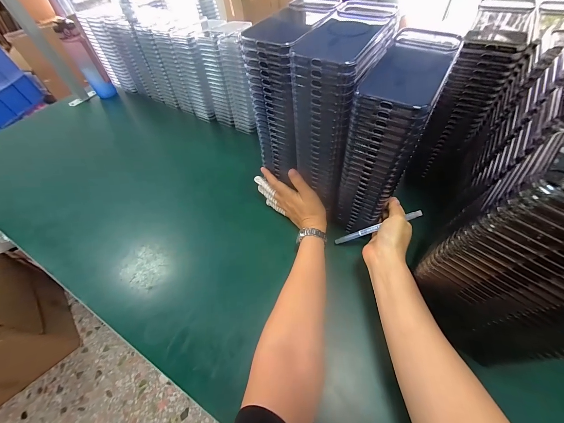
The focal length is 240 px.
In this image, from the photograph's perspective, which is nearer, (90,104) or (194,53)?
(194,53)

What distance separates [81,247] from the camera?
0.567m

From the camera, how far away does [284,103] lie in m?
0.341

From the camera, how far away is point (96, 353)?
42.84 inches

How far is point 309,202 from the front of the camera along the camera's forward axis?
1.417 ft

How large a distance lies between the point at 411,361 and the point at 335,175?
26.6 centimetres

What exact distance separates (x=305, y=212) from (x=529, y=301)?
0.296m

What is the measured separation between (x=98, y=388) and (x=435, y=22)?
2.687 metres

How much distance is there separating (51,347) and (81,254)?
0.877 m

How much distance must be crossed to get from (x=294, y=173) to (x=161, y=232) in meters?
0.570

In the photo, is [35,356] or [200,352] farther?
[35,356]

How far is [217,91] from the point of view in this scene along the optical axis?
0.678m

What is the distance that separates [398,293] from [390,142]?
0.623ft

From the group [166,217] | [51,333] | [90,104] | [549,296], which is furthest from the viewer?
[51,333]

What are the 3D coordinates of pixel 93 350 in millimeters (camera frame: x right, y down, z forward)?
(-846, 623, 1091)

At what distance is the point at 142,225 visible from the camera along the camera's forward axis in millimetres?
742

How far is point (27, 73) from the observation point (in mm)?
1618

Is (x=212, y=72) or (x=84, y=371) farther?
(x=84, y=371)

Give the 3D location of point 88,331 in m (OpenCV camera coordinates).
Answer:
(-0.904, 0.563, 1.137)

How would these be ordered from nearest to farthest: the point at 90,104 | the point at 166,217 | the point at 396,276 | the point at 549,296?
the point at 549,296
the point at 396,276
the point at 166,217
the point at 90,104

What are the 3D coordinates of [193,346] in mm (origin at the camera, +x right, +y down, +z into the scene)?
(-137, 211, 379)

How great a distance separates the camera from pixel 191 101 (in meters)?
0.763

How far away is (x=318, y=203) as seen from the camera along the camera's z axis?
427mm
